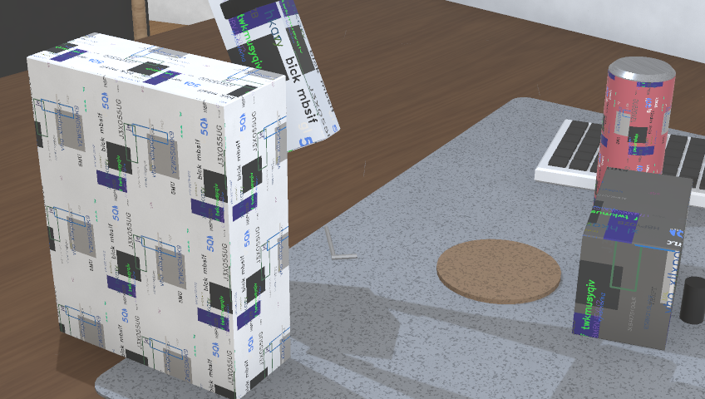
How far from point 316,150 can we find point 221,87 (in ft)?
1.436

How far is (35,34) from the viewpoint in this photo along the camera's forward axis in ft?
7.402

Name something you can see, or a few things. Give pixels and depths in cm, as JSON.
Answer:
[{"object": "cap", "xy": [693, 301], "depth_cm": 80.7}, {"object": "box", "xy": [632, 258], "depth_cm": 76.3}]

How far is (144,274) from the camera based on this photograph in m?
0.728

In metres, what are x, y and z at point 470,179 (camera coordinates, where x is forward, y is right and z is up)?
(1.036, 0.108, 0.019)

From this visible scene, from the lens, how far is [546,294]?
849mm

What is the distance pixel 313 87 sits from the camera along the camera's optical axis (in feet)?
2.435

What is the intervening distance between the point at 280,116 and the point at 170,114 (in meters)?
0.068

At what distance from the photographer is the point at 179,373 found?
0.745 meters

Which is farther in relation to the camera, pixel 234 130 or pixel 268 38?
pixel 268 38

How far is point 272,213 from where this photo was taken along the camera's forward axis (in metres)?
0.708

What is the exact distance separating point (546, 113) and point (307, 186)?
11.91 inches

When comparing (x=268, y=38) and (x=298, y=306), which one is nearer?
(x=268, y=38)

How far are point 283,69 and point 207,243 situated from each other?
127 millimetres

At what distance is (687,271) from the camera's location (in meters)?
0.885

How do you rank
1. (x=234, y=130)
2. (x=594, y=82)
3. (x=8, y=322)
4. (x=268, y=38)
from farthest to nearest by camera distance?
(x=594, y=82), (x=8, y=322), (x=268, y=38), (x=234, y=130)

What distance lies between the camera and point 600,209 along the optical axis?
802 millimetres

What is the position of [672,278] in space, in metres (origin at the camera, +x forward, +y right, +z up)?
(0.759, 0.214, -0.053)
